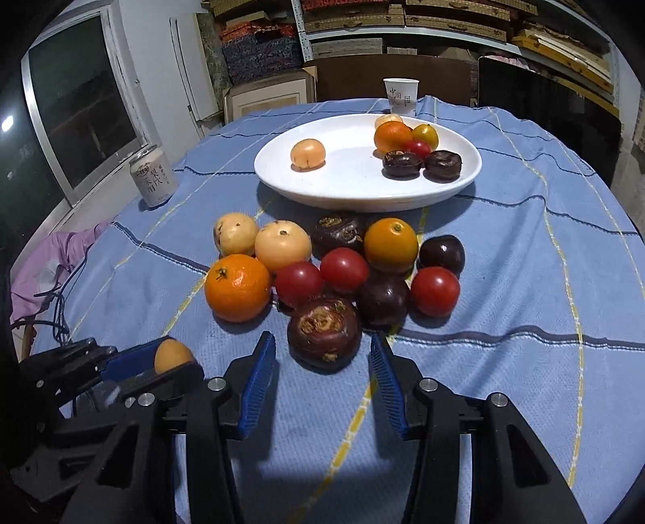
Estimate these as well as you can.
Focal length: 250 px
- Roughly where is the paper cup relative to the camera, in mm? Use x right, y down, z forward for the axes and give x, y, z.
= (151, -358, 365)
